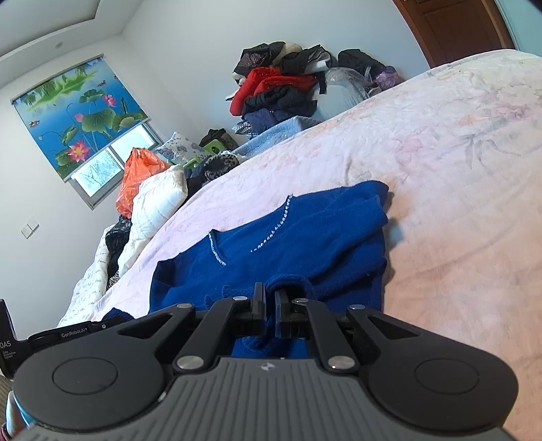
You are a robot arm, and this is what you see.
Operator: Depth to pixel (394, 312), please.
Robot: approximately 17.7 cm
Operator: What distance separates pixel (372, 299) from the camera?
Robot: approximately 19.5 cm
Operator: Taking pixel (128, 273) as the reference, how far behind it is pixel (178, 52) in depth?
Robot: approximately 160.6 cm
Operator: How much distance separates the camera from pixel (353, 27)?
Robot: approximately 167.7 cm
